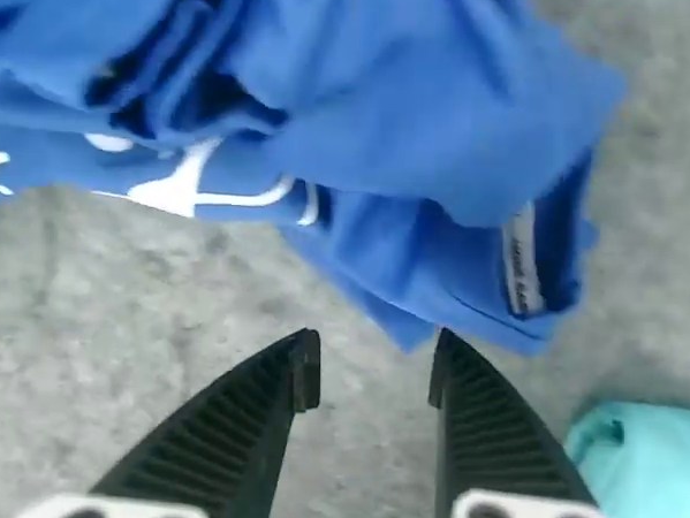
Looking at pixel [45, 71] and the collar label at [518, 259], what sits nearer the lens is pixel [45, 71].
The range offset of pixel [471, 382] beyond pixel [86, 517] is 3.9 centimeters.
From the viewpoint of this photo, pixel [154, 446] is 8.8 centimeters away.
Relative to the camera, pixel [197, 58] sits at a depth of 11.6 centimeters.
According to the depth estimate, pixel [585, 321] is 20.0 centimeters from the camera.
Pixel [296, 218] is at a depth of 15.5 centimeters.
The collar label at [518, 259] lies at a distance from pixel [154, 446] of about 12.1 centimeters.
